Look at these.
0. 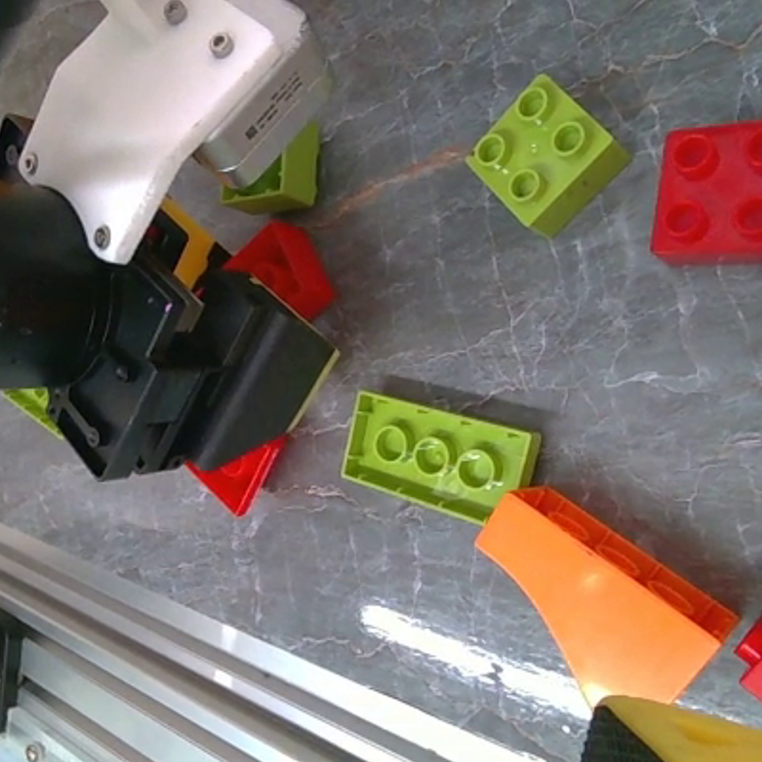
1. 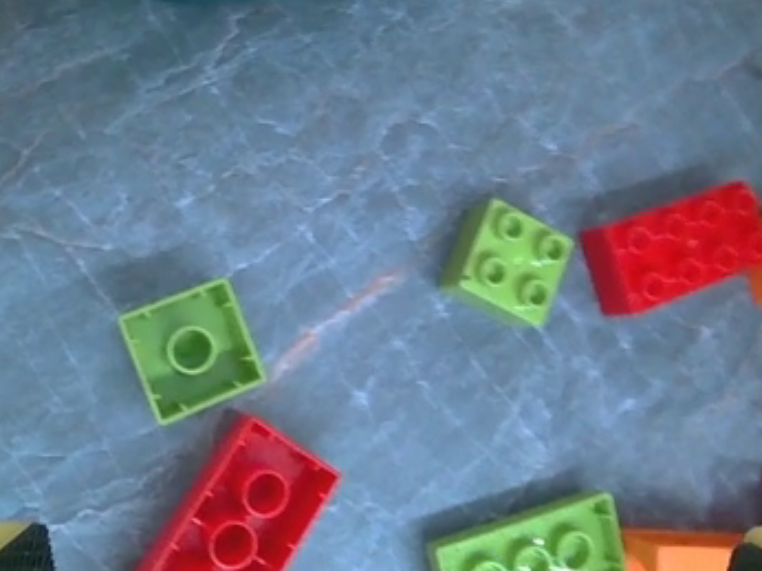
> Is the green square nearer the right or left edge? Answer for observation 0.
right
